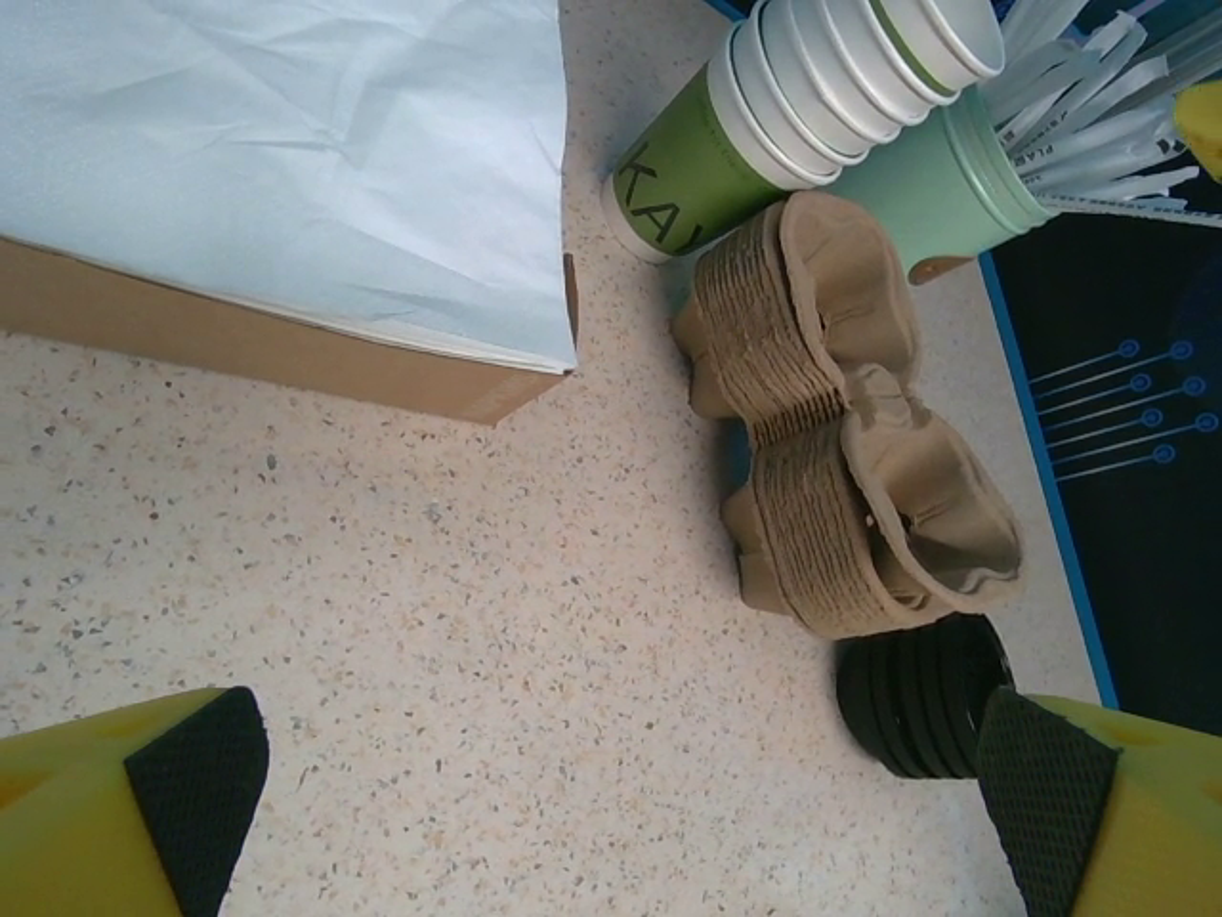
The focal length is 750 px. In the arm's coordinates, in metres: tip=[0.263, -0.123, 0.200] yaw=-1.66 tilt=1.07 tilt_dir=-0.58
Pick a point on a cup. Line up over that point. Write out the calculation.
Cup: pixel (948, 39)
Going straight down, the gripper lands at: (224, 757)
Gap right in the image ≈ 0.158 m
Gap up in the image ≈ 0.255 m
Image right, in the arm's axes = (cos(yaw), sin(yaw)) = (cos(-1.66), sin(-1.66)) = (-0.089, -0.996)
Image up, in the arm's axes = (-sin(yaw), cos(yaw)) = (0.996, -0.089)
Move = gap right × image right + gap up × image up = 0.158 × (-0.089, -0.996) + 0.255 × (0.996, -0.089) = (0.240, -0.180) m
New position = tip + move = (0.263, -0.123) + (0.240, -0.180) = (0.503, -0.303) m
Distance to move = √(0.240² + (-0.180)²) = 0.300 m
Already lined up (within 0.02 m)? 0.300 ≥ 0.02, so no
